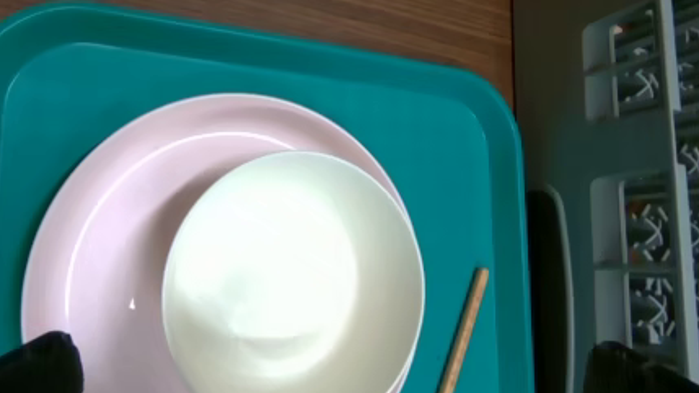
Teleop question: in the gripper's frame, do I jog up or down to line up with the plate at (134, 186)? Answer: Down.
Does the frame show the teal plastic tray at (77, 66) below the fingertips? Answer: No.
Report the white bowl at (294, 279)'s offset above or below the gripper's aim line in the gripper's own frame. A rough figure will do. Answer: 93 mm down.
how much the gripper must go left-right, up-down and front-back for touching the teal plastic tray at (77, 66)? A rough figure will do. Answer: 118 mm left, then 10 mm up, then 169 mm forward.
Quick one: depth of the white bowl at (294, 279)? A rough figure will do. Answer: 268 mm.
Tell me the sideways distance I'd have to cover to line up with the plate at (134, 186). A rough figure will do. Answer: 89 mm left.
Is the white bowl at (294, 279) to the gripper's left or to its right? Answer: Left.
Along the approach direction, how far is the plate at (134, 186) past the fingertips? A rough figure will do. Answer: 139 mm.
